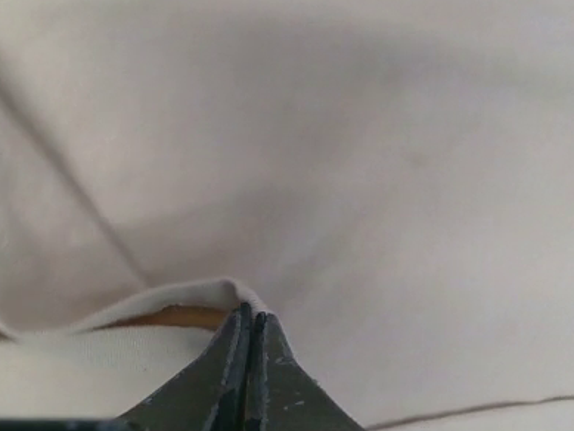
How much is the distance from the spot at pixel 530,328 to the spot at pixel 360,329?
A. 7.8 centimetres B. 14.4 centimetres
A
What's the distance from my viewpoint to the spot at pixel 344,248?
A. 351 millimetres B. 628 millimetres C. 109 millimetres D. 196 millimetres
D
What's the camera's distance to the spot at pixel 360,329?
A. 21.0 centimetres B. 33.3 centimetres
A
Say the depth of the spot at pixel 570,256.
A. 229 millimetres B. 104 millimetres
A
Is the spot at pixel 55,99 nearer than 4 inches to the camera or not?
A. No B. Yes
A
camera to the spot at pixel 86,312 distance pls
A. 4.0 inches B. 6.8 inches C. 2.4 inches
B
